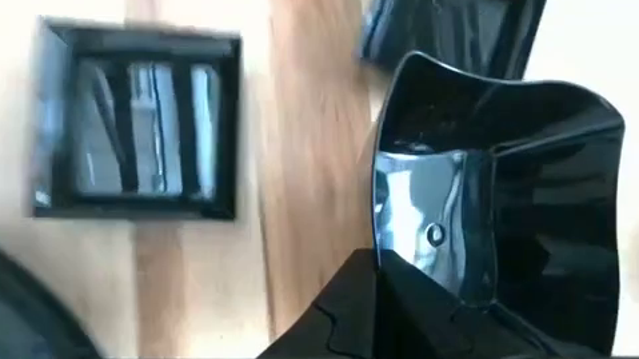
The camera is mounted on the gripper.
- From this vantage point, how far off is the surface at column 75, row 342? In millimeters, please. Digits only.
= 124
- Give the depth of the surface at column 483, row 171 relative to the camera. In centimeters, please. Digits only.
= 14.1
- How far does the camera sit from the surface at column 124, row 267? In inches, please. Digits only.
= 5.9
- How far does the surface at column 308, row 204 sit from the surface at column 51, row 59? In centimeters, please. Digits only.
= 9.6
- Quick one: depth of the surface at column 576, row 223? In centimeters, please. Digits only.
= 12.7
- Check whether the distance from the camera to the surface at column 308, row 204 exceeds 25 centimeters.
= No.
